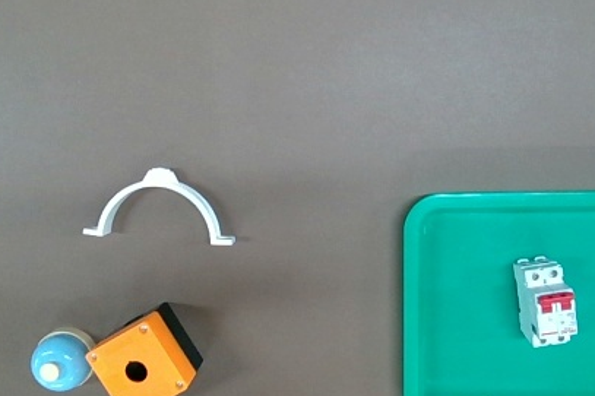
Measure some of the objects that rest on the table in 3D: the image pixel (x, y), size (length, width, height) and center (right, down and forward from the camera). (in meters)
- white plastic arch: [167, 179]; [0.149, 0.070, 0.019]; [-0.135, 0.006, 0.576] m
- blue round button: [59, 363]; [0.056, 0.053, 0.044]; [-0.236, 0.164, 0.595] m

